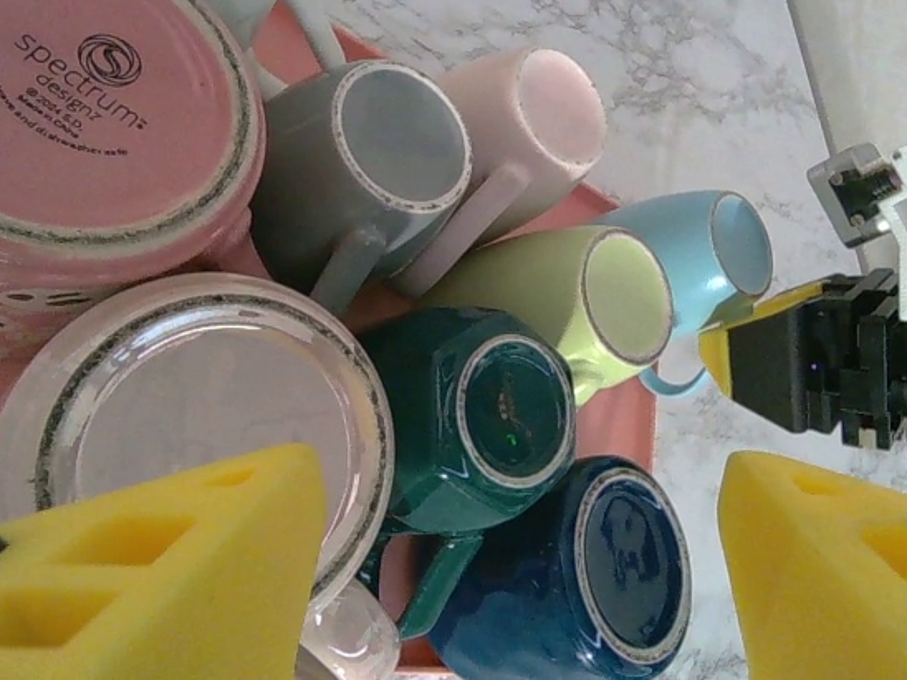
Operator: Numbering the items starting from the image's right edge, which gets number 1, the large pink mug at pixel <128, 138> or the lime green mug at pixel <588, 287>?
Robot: the lime green mug
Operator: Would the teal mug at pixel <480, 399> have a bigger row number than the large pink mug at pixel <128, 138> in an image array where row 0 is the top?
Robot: yes
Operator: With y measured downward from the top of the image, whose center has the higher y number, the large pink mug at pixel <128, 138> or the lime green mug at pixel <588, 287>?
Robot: the lime green mug
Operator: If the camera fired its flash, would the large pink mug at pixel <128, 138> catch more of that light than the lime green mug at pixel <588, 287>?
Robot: yes
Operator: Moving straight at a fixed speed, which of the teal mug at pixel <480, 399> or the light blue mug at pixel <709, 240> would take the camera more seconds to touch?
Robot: the light blue mug
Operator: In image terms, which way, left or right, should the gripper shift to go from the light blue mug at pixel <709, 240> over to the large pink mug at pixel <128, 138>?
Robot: left
